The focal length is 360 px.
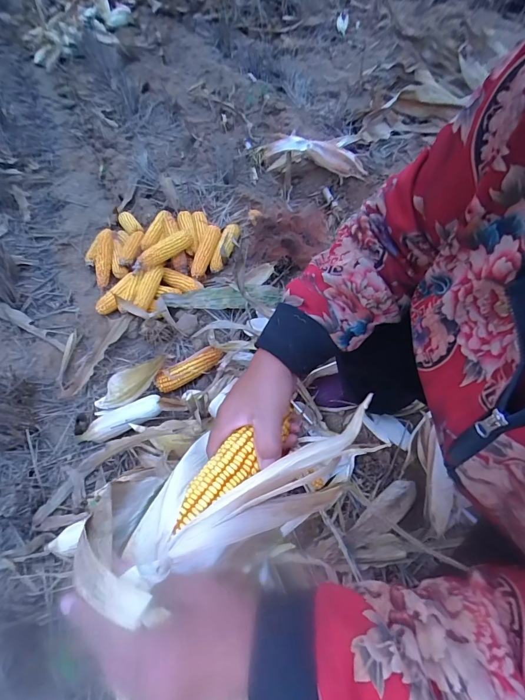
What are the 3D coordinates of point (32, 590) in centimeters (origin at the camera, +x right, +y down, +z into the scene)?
(-41.6, 43.5, 65.1)

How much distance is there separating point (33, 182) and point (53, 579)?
4.899 ft

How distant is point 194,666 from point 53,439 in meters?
0.793

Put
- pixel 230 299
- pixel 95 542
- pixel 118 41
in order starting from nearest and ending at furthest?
pixel 95 542, pixel 230 299, pixel 118 41

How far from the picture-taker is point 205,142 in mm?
1460

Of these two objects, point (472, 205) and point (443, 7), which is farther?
point (443, 7)

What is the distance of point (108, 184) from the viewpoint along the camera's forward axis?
147.5cm

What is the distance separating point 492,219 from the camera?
0.835 ft

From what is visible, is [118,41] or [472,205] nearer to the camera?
[472,205]

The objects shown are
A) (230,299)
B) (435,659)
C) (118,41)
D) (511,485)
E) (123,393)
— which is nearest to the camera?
(435,659)

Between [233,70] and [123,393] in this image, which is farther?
[233,70]

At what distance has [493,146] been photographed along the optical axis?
0.241 m

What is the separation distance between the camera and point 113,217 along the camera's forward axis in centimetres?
129.3

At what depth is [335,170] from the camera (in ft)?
3.791

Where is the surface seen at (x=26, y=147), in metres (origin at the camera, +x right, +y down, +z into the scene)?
(-1.089, -0.935, 1.660)

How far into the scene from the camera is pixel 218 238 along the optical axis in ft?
3.585

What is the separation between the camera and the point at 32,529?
2.382 feet

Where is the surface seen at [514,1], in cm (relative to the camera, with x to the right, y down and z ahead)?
(118.8, -164.7, 170.1)

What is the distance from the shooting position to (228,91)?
1.655 m

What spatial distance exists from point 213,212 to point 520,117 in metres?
1.126

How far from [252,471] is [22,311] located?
3.381ft

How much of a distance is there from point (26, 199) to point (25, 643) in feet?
4.779

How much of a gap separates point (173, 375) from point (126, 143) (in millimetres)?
1277
